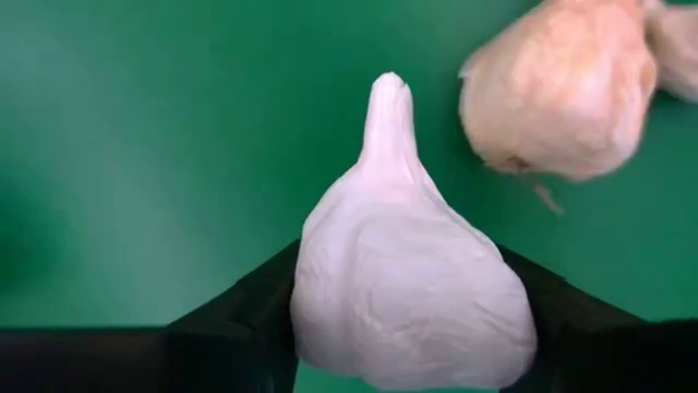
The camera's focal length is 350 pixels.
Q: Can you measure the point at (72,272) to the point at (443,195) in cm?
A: Just about 16.2 cm.
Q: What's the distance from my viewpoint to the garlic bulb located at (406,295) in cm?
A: 6.7 cm.
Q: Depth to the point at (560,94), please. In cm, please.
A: I'd say 6.8 cm.
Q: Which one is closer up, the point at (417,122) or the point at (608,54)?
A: the point at (608,54)
